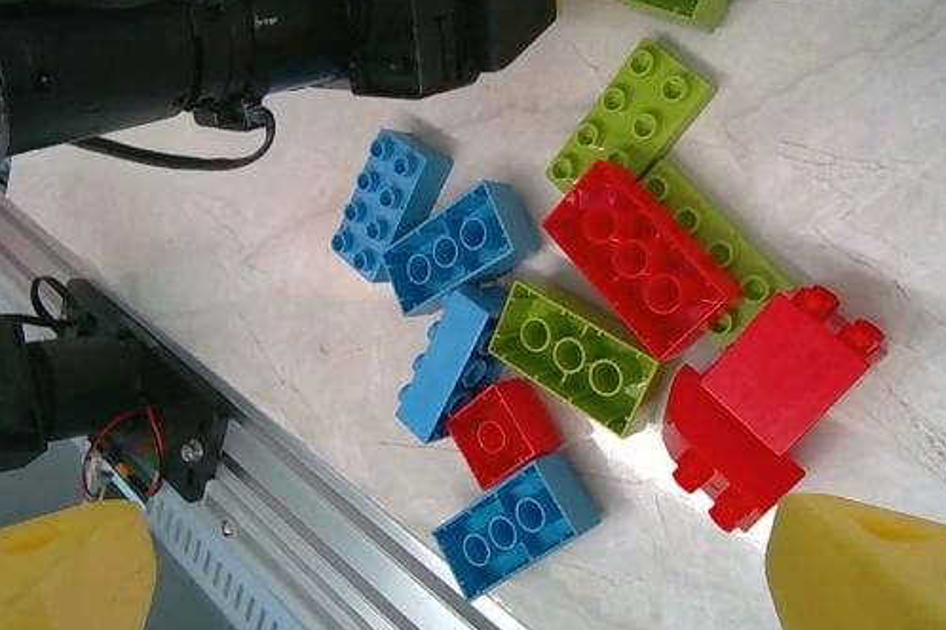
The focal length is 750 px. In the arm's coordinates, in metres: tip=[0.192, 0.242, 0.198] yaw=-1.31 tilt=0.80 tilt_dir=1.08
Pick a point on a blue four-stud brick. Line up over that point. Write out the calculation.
Blue four-stud brick: pixel (456, 367)
Spot straight below the gripper: (777, 392)
Error right in the image ≈ -0.119 m
Error up in the image ≈ 0.002 m
Image right, in the arm's axes = (cos(yaw), sin(yaw)) = (cos(-1.31), sin(-1.31)) = (0.258, -0.966)
Image up, in the arm's axes = (-sin(yaw), cos(yaw)) = (0.966, 0.258)
Move = error right × image right + error up × image up = -0.119 × (0.258, -0.966) + 0.002 × (0.966, 0.258) = (-0.029, 0.115) m
New position = tip + move = (0.192, 0.242) + (-0.029, 0.115) = (0.163, 0.357) m
Distance to move = √((-0.029)² + 0.115²) = 0.119 m
Lined up to begin with (within 0.02 m)? 0.119 ≥ 0.02, so no
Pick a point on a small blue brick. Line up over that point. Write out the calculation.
Small blue brick: pixel (401, 181)
Spot straight below the gripper: (777, 392)
Error right in the image ≈ -0.156 m
Error up in the image ≈ 0.080 m
Image right, in the arm's axes = (cos(yaw), sin(yaw)) = (cos(-1.31), sin(-1.31)) = (0.258, -0.966)
Image up, in the arm's axes = (-sin(yaw), cos(yaw)) = (0.966, 0.258)
Move = error right × image right + error up × image up = -0.156 × (0.258, -0.966) + 0.080 × (0.966, 0.258) = (0.037, 0.171) m
New position = tip + move = (0.192, 0.242) + (0.037, 0.171) = (0.229, 0.413) m
Distance to move = √(0.037² + 0.171²) = 0.175 m
Lined up to begin with (within 0.02 m)? 0.175 ≥ 0.02, so no
